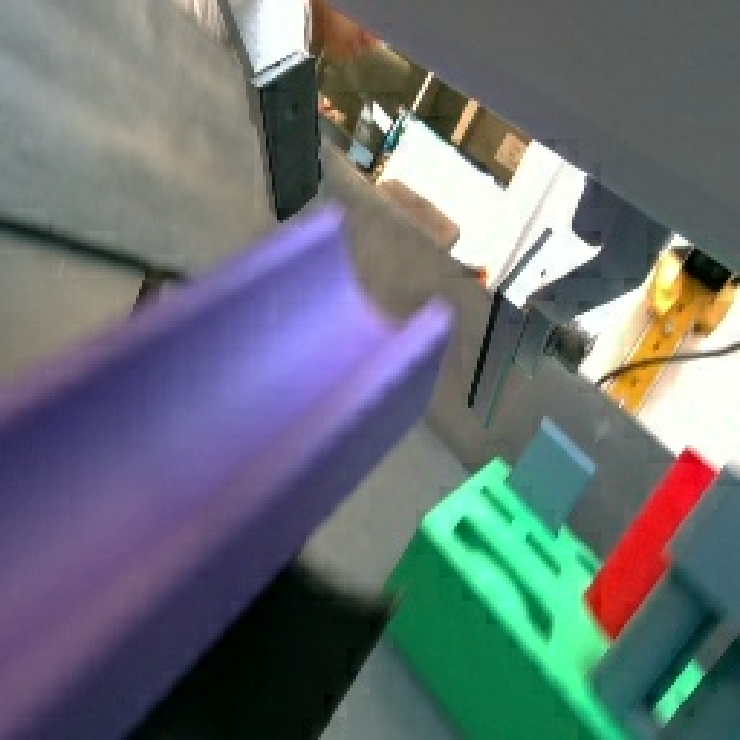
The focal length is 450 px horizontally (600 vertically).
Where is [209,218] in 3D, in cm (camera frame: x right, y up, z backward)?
(-14.3, 10.7, -42.2)

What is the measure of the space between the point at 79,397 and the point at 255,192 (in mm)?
416

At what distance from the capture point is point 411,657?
0.229 meters

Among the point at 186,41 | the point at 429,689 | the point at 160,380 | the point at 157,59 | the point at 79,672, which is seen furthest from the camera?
the point at 186,41

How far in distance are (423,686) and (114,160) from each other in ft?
1.127

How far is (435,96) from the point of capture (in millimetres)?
3025

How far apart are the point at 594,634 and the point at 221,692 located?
22.8 cm

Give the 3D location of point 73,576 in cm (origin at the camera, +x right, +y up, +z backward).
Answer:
(-6.3, -3.4, -9.8)

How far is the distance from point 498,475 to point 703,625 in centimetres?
18.9

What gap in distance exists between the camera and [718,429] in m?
0.503

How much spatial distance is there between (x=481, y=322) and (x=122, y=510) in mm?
490

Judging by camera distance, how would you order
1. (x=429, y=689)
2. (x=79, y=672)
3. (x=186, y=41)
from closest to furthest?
(x=79, y=672), (x=429, y=689), (x=186, y=41)

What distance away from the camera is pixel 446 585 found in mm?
222

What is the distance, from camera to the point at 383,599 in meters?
0.119

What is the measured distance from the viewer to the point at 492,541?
0.881ft

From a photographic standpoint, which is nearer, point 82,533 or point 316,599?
point 82,533

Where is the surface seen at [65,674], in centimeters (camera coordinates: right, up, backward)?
(-4.9, -3.8, -7.3)

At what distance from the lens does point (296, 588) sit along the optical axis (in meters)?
0.126

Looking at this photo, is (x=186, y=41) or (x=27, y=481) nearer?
(x=27, y=481)

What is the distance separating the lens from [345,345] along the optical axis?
15.2cm

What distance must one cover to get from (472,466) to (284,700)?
430 mm

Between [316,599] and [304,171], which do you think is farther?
[304,171]

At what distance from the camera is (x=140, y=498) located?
111mm
